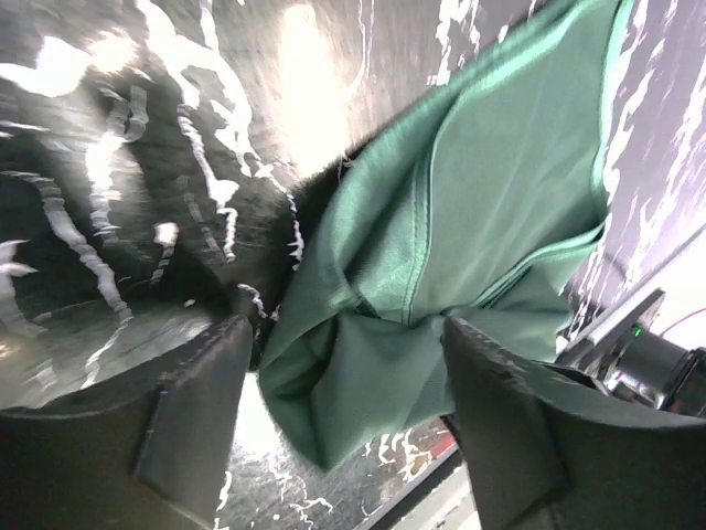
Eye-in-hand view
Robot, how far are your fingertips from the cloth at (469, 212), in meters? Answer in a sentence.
Right now, the cloth at (469, 212) is 0.100 meters from the gripper tips.
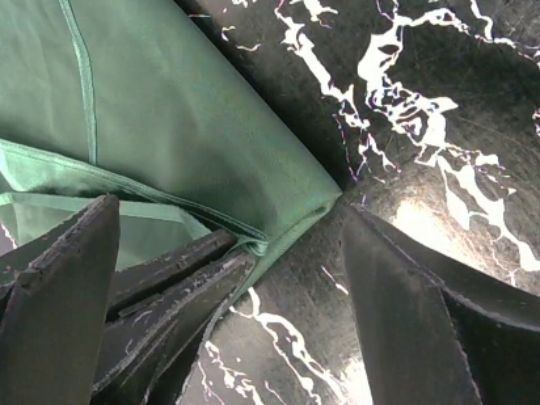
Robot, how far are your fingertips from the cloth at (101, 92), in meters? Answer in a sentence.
Right now, the cloth at (101, 92) is 0.175 meters from the gripper tips.
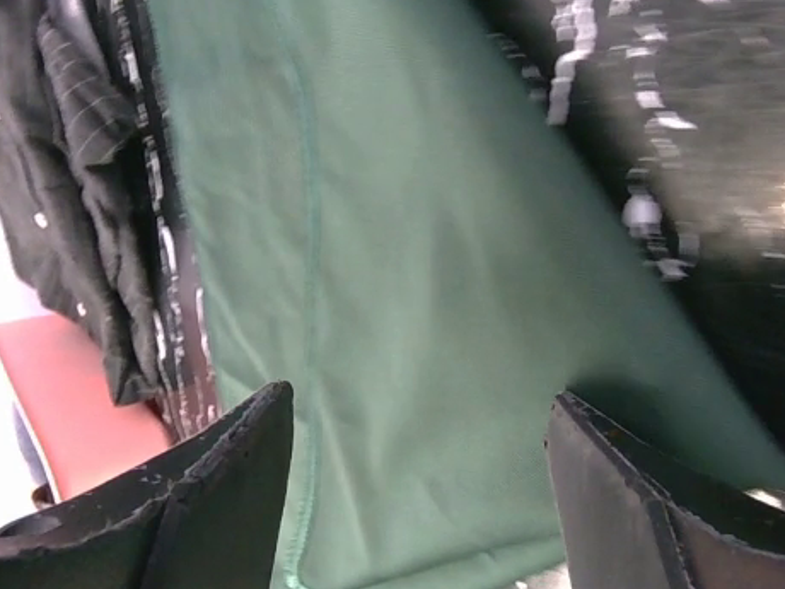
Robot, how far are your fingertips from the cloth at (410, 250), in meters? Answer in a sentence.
Right now, the cloth at (410, 250) is 0.059 meters from the gripper tips.
